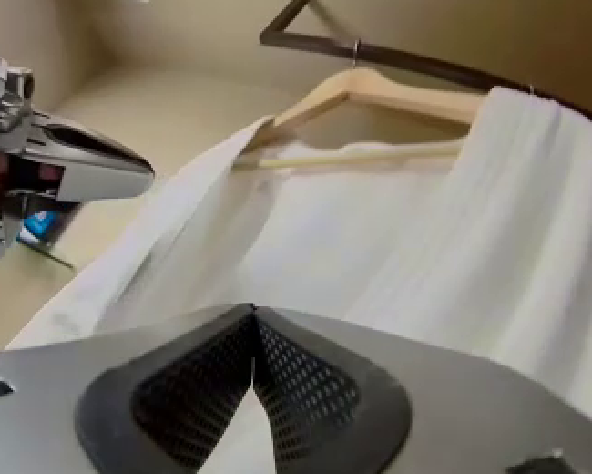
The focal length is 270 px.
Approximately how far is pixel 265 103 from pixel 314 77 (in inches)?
5.79

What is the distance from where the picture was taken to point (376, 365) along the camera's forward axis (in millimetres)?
77

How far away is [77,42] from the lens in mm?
620

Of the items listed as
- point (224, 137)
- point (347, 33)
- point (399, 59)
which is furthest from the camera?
point (224, 137)

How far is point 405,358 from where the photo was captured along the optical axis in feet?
0.265

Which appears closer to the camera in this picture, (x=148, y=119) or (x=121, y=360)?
(x=121, y=360)

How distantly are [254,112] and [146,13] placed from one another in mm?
455

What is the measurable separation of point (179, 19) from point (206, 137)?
35.4 cm

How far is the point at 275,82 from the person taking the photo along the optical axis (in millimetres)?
656

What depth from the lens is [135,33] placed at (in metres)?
0.621

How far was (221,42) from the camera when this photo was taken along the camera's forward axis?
580mm

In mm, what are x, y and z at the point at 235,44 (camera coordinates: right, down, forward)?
(-145, -485, 574)

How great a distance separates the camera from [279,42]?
33.5cm

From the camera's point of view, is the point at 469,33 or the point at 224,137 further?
the point at 224,137

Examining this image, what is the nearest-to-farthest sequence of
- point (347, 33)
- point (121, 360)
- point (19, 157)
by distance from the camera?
point (121, 360) → point (19, 157) → point (347, 33)

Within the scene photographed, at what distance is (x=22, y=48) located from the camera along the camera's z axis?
0.462 metres

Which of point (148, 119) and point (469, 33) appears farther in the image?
point (148, 119)

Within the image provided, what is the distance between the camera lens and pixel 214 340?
0.290 feet

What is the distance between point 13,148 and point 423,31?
61.2cm

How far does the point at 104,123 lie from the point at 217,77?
0.379 meters

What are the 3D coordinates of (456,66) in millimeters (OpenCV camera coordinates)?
(212, -201, 285)

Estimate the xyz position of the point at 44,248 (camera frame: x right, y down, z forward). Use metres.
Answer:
(-0.572, 0.062, 0.496)
